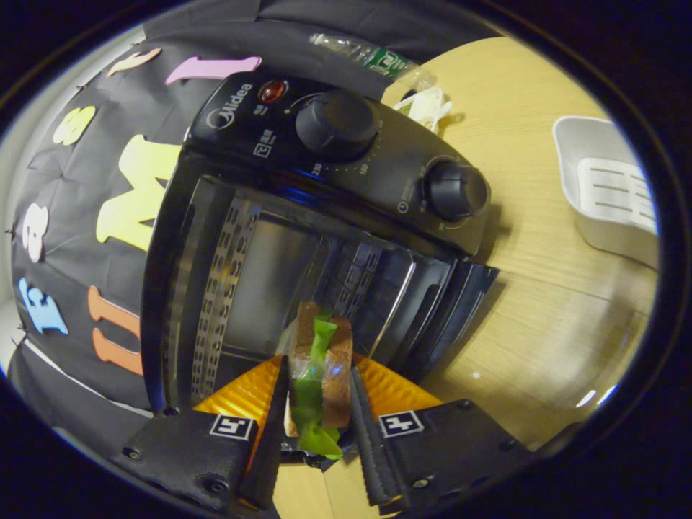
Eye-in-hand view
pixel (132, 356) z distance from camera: 14.5 inches
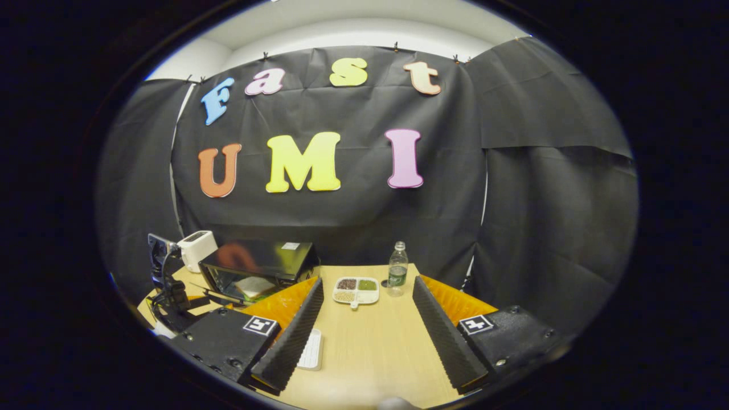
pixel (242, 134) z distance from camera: 25.1 inches
